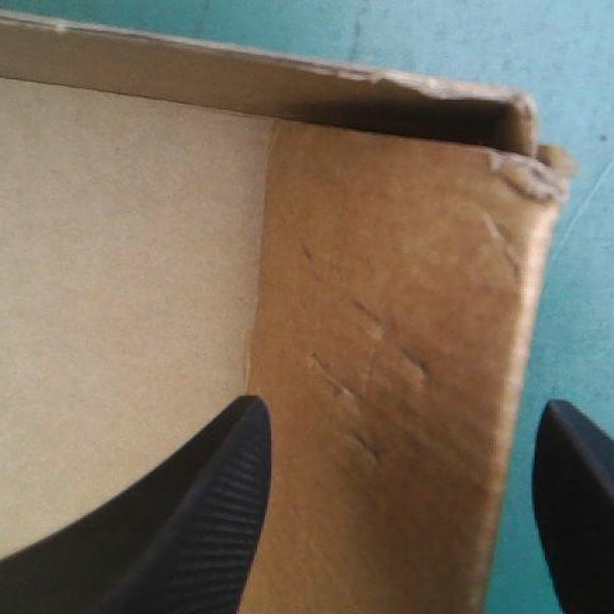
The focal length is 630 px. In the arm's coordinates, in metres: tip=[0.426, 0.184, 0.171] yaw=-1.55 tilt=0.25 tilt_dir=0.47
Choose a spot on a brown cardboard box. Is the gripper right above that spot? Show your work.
Brown cardboard box: pixel (164, 169)
Going straight down, the gripper lands at: (426, 349)
Offset right in the image ≈ -0.079 m
Offset up in the image ≈ 0.054 m
Image right, in the arm's axes = (cos(yaw), sin(yaw)) = (cos(-1.55), sin(-1.55)) = (0.021, -1.000)
Image up, in the arm's axes = (-sin(yaw), cos(yaw)) = (1.000, 0.021)
Move = offset right × image right + offset up × image up = -0.079 × (0.021, -1.000) + 0.054 × (1.000, 0.021) = (0.052, 0.080) m
Target = tip + move = (0.426, 0.184) + (0.052, 0.080) = (0.478, 0.264) m
Length of the move = √(0.052² + 0.080²) = 0.095 m
Lined up (within 0.02 m)? 0.095 ≥ 0.02, so no
